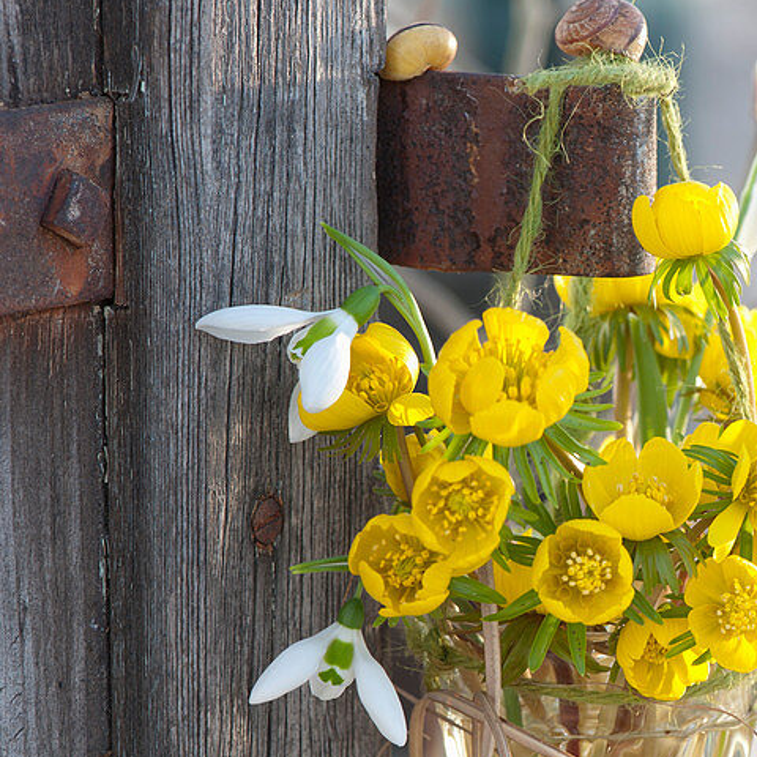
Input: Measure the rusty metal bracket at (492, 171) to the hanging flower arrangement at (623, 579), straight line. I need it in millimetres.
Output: Looks like 105 mm.
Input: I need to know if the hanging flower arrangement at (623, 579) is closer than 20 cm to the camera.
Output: no
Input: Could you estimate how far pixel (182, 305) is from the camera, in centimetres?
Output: Estimated at 55.5 cm.
